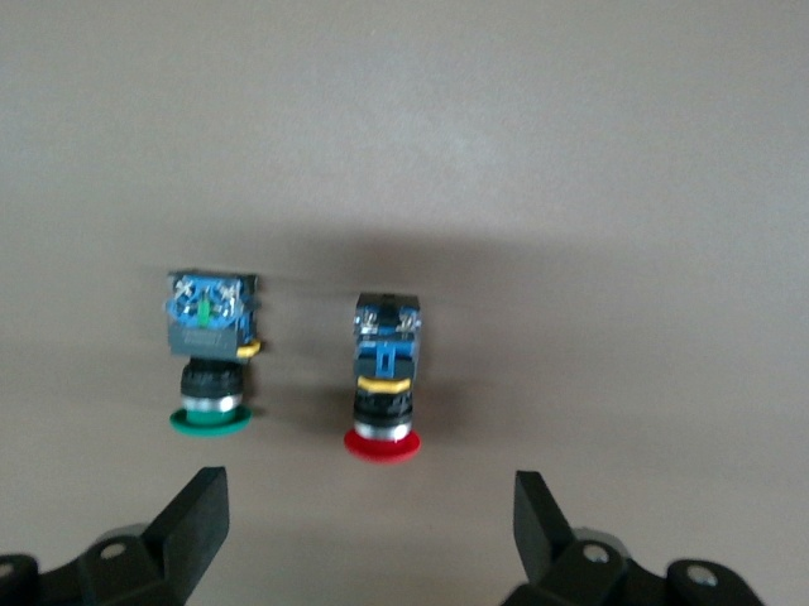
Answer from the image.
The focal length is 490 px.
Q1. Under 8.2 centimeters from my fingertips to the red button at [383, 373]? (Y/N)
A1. Y.

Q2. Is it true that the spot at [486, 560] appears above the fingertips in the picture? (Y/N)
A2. N.

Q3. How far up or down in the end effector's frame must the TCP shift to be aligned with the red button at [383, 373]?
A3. 2.2 centimeters up.

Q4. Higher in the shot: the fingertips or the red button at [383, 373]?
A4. The red button at [383, 373].

